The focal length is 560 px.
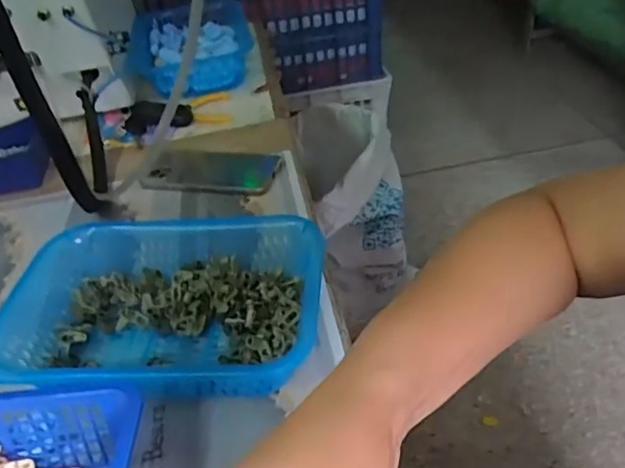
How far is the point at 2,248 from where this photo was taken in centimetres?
63.5

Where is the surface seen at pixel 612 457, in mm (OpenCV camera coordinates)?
(595, 443, 1045)

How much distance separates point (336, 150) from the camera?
122.6cm

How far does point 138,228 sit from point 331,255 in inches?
25.03

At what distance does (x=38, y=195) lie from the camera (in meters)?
0.714

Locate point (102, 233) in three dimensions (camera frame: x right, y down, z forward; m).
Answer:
(-0.193, 0.000, 0.536)

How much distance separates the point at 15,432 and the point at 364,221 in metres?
0.771

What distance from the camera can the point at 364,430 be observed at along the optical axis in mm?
219

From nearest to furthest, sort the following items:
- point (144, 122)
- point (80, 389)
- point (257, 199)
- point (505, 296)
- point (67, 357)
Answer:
point (505, 296)
point (80, 389)
point (67, 357)
point (257, 199)
point (144, 122)

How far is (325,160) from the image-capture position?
1.233m

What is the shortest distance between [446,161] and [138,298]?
4.904 ft

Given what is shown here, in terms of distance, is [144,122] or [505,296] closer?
[505,296]

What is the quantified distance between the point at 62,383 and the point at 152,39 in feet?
2.421

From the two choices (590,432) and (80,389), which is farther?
(590,432)

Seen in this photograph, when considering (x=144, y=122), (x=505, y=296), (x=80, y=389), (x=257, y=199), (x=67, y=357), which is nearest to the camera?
(x=505, y=296)

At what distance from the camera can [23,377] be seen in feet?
1.350

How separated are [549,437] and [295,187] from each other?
0.802 meters

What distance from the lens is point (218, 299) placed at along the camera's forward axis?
0.513m

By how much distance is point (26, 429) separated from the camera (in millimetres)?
405

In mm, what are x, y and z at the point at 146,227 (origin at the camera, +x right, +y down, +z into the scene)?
(-155, -5, 540)

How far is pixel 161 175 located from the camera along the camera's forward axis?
2.301 ft

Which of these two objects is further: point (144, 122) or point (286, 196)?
point (144, 122)

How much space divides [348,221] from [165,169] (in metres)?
0.434
